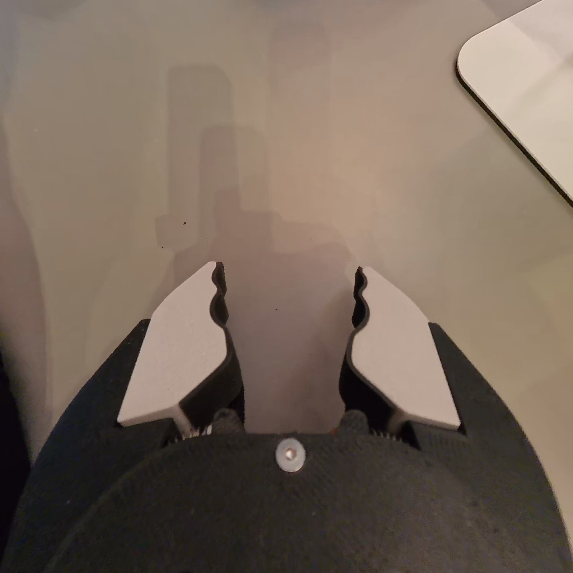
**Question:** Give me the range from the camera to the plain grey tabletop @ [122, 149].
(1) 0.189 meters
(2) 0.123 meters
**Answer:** 1

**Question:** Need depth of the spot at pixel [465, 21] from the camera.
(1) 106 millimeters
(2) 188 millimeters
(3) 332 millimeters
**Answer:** 2

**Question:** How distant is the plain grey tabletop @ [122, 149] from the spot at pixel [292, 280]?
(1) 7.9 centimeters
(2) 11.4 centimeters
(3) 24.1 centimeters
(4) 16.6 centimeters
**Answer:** 4

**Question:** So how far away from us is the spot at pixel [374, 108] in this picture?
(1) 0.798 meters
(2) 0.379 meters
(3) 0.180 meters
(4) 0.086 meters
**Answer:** 3

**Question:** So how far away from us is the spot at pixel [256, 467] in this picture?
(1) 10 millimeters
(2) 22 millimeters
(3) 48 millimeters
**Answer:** 3

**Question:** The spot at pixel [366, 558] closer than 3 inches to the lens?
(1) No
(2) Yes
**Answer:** 2

